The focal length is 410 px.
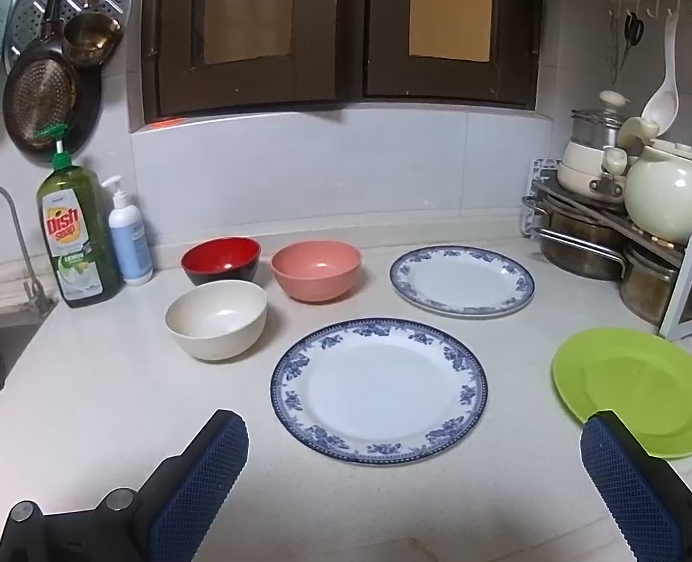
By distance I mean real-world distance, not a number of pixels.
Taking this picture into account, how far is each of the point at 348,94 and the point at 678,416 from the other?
668 mm

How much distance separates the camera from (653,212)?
394 mm

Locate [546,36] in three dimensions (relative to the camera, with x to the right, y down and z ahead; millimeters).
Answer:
(356, -472, 599)

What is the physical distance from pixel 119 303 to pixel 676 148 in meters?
0.822

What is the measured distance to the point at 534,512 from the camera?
0.249 metres

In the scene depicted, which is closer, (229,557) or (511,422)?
(229,557)

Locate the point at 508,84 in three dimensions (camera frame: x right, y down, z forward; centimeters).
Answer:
(29.5, -37.9, 66.7)

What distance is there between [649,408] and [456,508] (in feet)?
0.772

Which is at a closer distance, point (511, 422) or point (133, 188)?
point (511, 422)

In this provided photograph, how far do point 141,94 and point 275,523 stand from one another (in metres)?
0.664

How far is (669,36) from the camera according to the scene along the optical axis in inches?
14.16

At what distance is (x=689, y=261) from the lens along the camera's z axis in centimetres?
34.0

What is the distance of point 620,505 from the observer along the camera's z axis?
68 millimetres

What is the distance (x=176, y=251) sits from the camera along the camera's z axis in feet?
2.164

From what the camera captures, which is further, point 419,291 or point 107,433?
point 419,291

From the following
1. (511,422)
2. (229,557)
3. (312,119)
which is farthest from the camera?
(312,119)

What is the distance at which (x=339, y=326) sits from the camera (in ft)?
1.551

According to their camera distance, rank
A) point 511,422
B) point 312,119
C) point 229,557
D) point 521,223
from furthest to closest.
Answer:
point 521,223 → point 312,119 → point 511,422 → point 229,557

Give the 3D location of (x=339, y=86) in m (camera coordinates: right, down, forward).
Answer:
(-0.019, -0.291, 0.565)

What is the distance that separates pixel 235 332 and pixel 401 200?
397mm

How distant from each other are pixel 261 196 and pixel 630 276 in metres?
0.584

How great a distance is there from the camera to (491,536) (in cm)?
23.8

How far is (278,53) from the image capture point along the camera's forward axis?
589 mm
